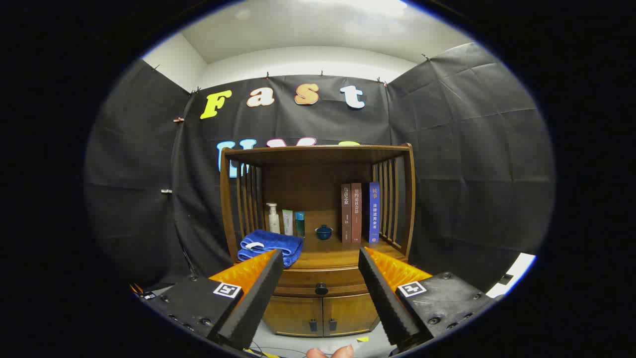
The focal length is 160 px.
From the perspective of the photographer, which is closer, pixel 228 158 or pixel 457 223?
pixel 228 158

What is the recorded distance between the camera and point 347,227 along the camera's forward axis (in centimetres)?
60.2

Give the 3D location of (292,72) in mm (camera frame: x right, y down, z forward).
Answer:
(-274, -1200, 1141)

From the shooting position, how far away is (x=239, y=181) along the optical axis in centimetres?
50.0

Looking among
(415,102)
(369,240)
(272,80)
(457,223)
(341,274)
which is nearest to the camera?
(341,274)

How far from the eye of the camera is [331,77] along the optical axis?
1173 mm

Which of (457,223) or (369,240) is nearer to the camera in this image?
(369,240)

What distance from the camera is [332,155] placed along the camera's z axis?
52.0cm

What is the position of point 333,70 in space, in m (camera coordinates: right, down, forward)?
(0.109, -1.268, 1.189)

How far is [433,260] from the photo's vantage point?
2.514 ft

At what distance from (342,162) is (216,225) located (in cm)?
105.2

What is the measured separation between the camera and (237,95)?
3.449ft

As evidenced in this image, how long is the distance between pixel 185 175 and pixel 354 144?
136.7 centimetres

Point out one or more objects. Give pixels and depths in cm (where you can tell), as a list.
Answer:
- desk (328, 258): 47.6 cm
- small blue lidded bowl (324, 231): 64.4 cm
- dark round knob (321, 288): 38.3 cm
- folded blue towel (271, 246)
- pump bottle (273, 219): 64.3 cm

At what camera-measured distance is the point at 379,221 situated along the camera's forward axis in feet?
1.899

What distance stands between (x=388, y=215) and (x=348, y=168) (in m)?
0.311

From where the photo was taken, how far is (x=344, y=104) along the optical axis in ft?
3.799

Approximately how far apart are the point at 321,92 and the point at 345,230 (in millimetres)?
1214
